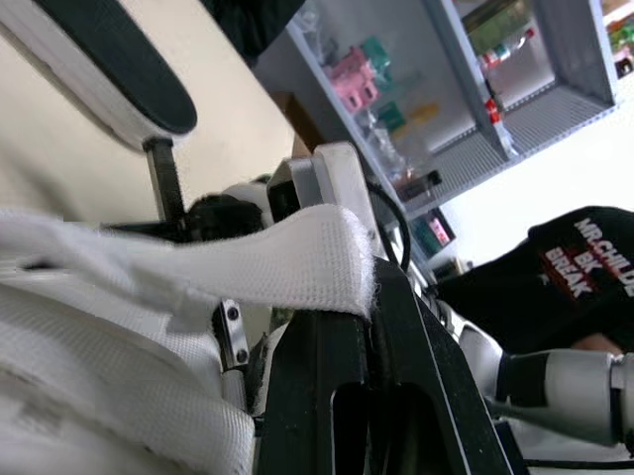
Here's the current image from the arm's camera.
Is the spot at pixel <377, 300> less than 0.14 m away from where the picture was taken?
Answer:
Yes.
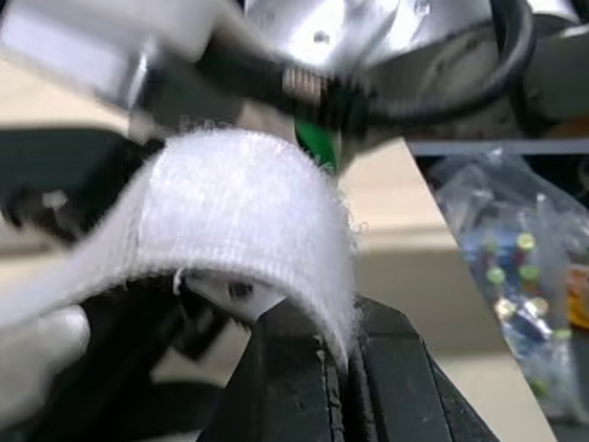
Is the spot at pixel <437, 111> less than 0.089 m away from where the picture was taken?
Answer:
No.
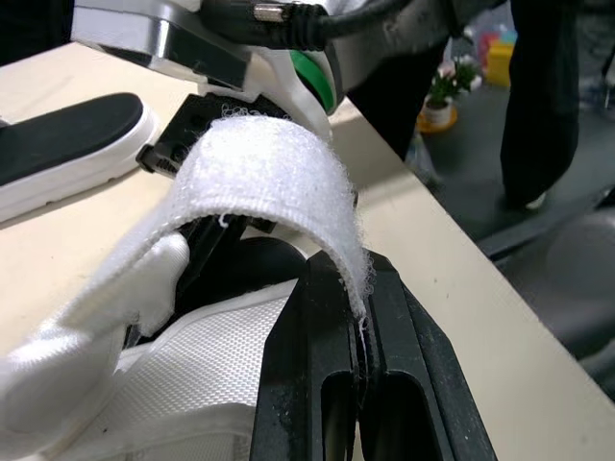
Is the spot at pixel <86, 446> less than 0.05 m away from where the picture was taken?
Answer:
No.
